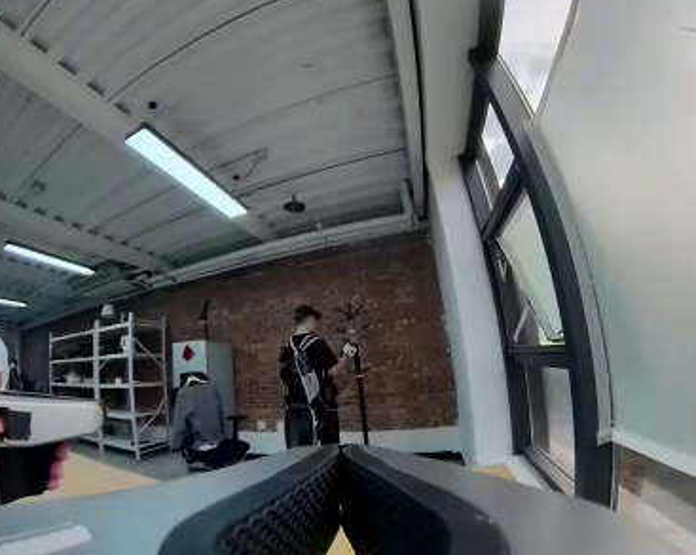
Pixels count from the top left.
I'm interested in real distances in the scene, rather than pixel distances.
Straight-line distance, point [308, 182] to point [266, 252]: 1.02 m.
Straight-line distance, point [486, 455] to point [406, 321]: 1.68 m.
Straight-line distance, point [107, 393] to point [183, 67]: 5.01 m.
For point [486, 455] versus point [406, 321], closer to the camera is point [486, 455].
Point [266, 252] appears at a camera distance of 3.38 m.
Along the camera's viewing axis, point [308, 182] is 2.87 m out.
